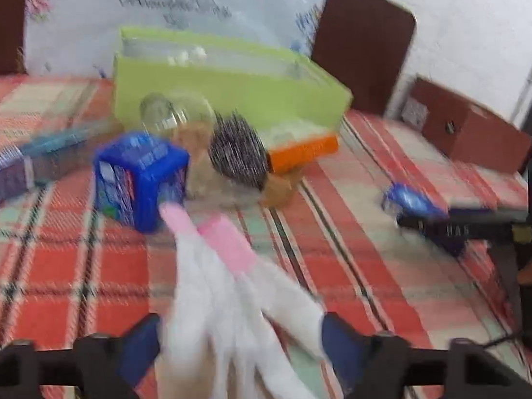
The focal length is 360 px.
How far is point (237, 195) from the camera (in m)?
0.308
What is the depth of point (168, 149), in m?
0.260
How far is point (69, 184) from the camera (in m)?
0.282
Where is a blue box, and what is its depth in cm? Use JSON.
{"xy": [140, 172], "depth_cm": 23.1}
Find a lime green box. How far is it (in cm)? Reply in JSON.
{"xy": [272, 85], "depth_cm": 36.2}
